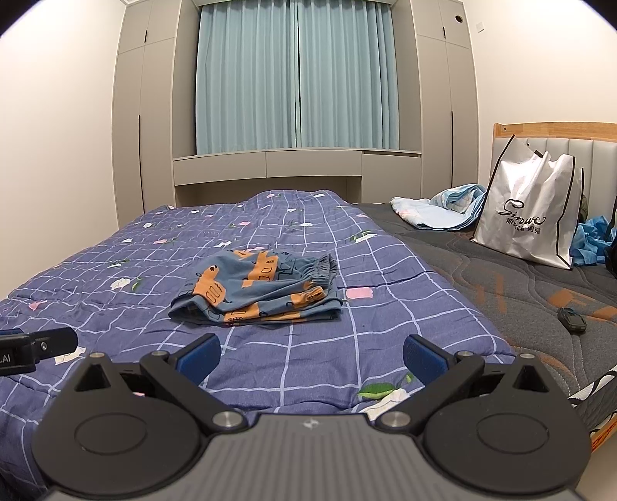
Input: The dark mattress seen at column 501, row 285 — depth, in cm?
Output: 47.7 cm
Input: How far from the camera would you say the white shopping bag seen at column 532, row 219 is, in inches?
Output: 22.7 in
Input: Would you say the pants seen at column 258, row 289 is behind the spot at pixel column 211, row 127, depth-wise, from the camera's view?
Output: no
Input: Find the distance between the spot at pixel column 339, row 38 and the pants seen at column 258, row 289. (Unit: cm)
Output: 262.8 cm
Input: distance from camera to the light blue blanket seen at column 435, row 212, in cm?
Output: 108.2 cm
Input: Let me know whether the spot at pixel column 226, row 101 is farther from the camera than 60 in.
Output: yes
